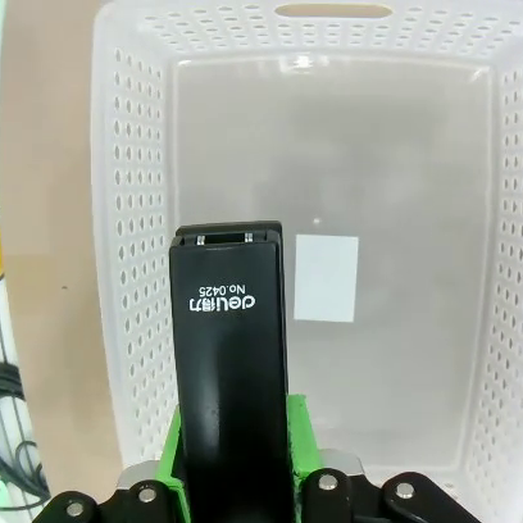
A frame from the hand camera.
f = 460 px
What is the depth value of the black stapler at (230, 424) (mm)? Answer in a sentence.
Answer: In camera coordinates, the black stapler at (230, 424) has a depth of 111 millimeters.
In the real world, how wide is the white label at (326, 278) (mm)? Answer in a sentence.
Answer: A gripper closing on the white label at (326, 278) needs an opening of about 35 millimeters.
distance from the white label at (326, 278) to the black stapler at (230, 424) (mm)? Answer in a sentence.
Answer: distance from the white label at (326, 278) to the black stapler at (230, 424) is roughly 163 millimeters
